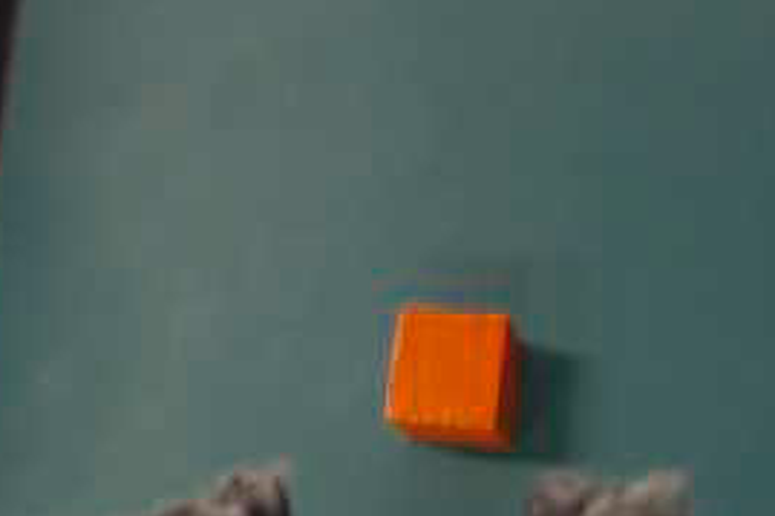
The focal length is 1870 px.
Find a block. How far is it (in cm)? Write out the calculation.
Location: (448, 373)
Edge pixels: (447, 445), (458, 313)
Size in pixels = √((458 − 447)² + (445 − 313)²) = 132 px
Physical size ≈ 2.9 cm
Depth = focal length × physical size / size in pixels = 1870 × 2.9 / 132 = 41.1 cm
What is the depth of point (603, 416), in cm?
41.1
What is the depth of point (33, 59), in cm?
45.7
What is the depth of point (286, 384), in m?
0.43
